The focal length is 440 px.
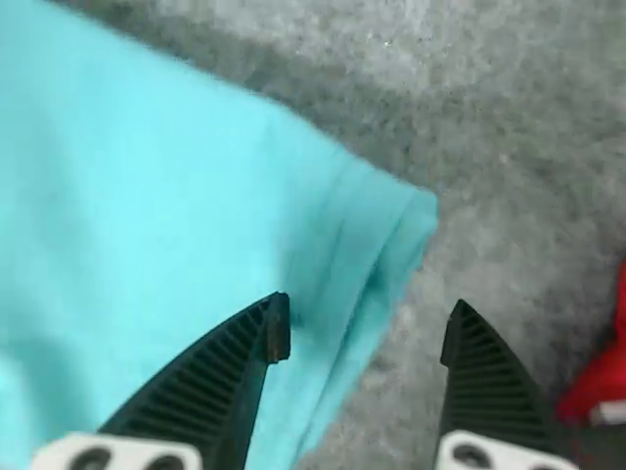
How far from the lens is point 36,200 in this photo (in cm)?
14.5

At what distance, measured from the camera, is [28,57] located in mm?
136

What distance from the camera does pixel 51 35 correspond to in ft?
0.446

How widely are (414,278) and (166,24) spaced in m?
0.120

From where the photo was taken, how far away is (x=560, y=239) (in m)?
0.162

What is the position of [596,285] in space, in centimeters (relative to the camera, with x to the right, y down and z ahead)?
(10.4, 1.9, 16.7)

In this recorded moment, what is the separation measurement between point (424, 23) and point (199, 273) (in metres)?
0.110

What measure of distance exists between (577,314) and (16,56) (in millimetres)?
214

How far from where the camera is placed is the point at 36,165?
141 millimetres

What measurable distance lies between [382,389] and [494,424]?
103 millimetres

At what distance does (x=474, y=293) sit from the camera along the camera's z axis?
16.8 cm

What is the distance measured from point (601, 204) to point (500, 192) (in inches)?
1.45

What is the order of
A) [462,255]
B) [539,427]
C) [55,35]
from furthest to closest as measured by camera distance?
1. [462,255]
2. [55,35]
3. [539,427]

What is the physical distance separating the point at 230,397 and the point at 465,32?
127 millimetres

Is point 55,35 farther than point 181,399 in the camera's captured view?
Yes

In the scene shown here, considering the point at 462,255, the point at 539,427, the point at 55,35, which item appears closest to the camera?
the point at 539,427

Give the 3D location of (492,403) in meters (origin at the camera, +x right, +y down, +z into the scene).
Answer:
(0.033, 0.033, 0.087)

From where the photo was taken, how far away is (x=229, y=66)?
142 millimetres

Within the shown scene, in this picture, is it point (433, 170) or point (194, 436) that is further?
point (433, 170)

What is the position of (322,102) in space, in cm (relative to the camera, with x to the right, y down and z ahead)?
(0.0, -4.4, 14.6)

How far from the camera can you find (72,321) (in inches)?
6.22

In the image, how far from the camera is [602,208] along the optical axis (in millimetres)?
158

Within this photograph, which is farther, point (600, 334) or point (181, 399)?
point (600, 334)
